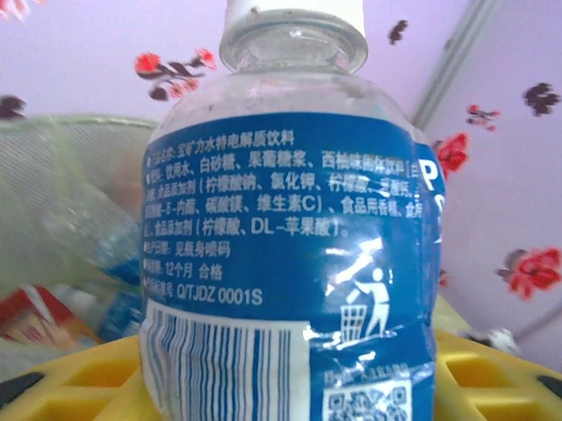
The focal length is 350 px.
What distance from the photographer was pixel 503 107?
644mm

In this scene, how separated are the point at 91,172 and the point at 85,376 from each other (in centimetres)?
32.7

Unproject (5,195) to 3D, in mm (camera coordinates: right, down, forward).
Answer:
(-237, -13, 294)

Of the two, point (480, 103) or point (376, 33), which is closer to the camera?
point (376, 33)

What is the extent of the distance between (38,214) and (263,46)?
1.131ft

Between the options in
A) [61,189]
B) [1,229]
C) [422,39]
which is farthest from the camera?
[422,39]

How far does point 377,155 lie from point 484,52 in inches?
30.29

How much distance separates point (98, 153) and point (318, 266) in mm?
355

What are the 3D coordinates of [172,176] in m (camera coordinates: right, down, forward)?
(-0.020, -0.006, 0.065)

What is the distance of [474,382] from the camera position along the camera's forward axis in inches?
2.86

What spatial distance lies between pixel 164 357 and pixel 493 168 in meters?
0.756

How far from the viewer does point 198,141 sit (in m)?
0.062

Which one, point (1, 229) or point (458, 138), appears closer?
point (1, 229)

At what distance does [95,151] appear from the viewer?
0.344m

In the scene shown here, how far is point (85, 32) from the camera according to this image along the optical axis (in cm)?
39.6

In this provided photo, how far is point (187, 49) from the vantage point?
0.463 meters

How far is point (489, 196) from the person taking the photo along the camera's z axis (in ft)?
2.232

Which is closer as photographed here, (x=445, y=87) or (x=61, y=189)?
(x=61, y=189)

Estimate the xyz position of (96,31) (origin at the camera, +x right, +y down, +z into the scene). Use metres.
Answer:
(-0.217, -0.210, 0.401)

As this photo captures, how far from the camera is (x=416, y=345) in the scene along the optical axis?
5.9 cm

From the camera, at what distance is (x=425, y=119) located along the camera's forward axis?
76.6cm

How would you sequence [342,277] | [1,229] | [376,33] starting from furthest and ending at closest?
[376,33], [1,229], [342,277]

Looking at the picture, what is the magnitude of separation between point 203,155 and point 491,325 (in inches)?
32.10
